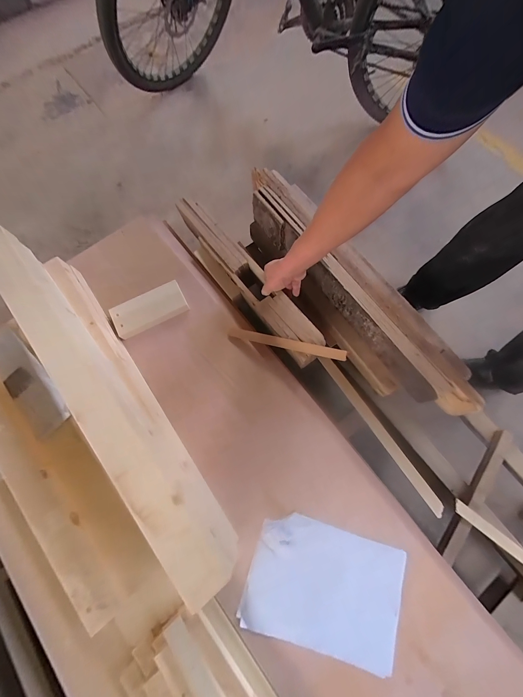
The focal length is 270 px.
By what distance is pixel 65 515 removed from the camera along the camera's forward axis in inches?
21.11

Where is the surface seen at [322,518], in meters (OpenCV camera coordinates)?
(0.128, 0.359, 0.561)

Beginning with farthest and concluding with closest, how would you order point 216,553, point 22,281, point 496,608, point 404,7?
point 404,7, point 496,608, point 22,281, point 216,553

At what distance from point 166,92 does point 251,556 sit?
1.734m

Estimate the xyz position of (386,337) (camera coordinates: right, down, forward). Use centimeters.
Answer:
(27.8, -2.5, 59.4)

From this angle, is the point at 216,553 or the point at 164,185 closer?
the point at 216,553

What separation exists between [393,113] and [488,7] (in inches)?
3.78

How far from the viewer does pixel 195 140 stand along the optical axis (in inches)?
49.12

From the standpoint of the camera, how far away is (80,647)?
49.5 cm

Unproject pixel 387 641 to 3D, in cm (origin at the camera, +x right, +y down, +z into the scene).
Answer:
(24.1, 56.0, 50.8)

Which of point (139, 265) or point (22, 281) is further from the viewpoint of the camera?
point (139, 265)

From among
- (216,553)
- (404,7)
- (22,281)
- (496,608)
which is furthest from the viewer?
(404,7)

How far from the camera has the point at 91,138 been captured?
1.138m

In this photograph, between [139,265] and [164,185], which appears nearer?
[139,265]

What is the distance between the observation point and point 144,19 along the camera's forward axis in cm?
94.3

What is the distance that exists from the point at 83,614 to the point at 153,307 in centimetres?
61.1

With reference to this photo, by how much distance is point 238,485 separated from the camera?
0.578m

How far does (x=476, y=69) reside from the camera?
229mm

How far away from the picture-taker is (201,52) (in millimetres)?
1197

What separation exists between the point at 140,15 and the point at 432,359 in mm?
1444

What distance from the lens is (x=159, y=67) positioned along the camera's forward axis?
116.0 centimetres

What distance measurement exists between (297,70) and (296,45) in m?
0.075

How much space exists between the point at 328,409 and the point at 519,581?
586 millimetres
